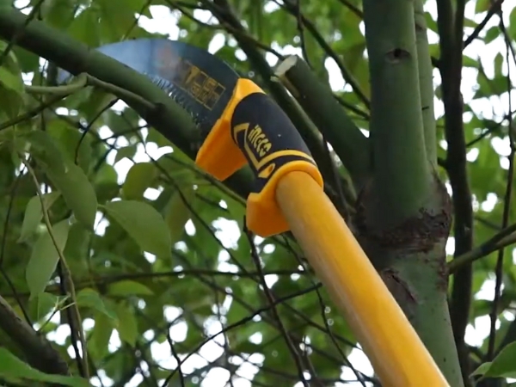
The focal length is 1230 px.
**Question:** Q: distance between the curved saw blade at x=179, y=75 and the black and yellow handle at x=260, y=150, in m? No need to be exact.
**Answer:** 0.23 m

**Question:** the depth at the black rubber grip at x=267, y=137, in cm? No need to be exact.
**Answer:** 107 cm

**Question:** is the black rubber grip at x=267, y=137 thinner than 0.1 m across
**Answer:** yes

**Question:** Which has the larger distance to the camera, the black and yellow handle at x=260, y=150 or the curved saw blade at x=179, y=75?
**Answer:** the curved saw blade

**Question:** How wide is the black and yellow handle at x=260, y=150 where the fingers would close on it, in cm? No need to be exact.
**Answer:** 9 cm

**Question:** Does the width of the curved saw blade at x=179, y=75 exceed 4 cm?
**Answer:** yes

